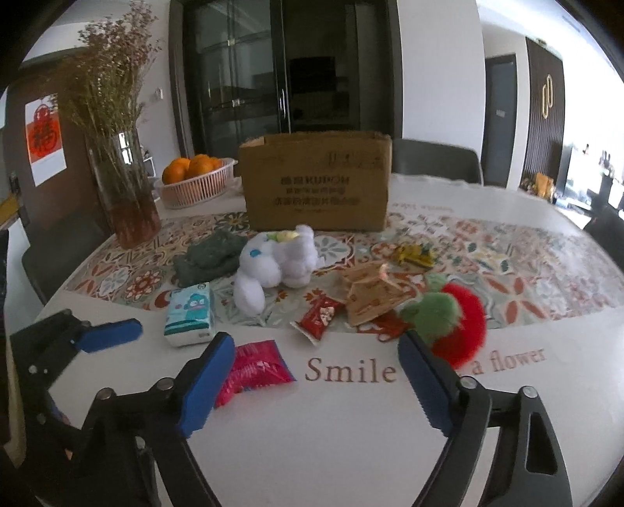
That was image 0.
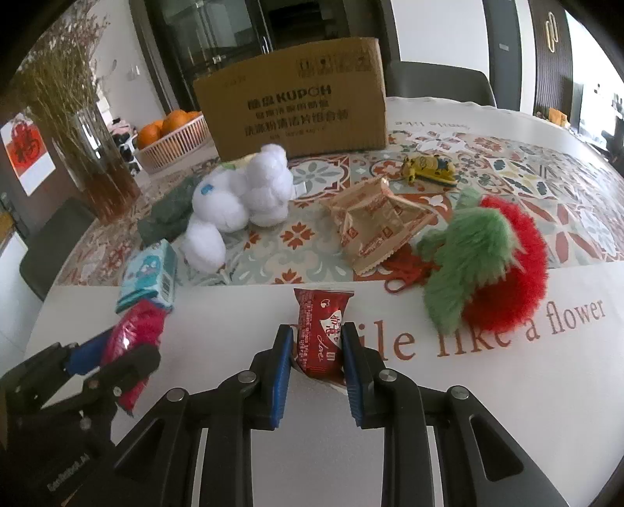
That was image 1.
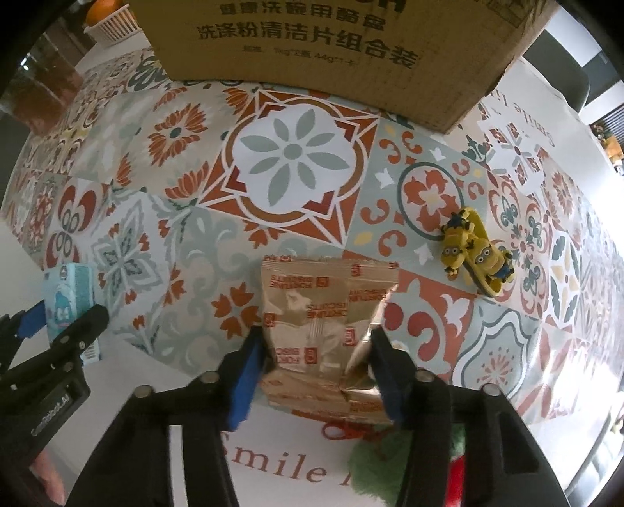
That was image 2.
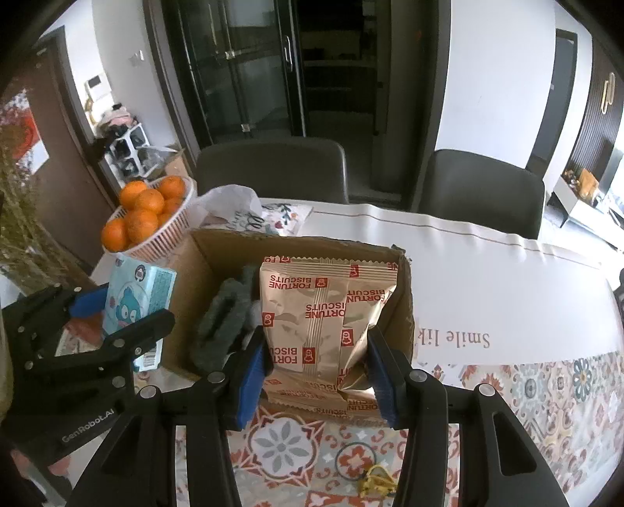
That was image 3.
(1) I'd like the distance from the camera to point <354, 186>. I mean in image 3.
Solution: The camera is 1.616 m from point <354, 186>.
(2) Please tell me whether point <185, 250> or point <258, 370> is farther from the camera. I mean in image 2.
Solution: Point <185, 250> is the more distant one.
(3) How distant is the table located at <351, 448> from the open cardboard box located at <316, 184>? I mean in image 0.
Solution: That's roughly 0.332 m.
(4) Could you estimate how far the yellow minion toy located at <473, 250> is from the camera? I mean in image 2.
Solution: It's roughly 0.109 m from the lens.
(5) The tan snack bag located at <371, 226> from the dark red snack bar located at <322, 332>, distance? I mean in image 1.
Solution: I get 0.083 m.
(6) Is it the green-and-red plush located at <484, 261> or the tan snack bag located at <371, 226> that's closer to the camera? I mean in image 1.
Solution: It's the green-and-red plush.
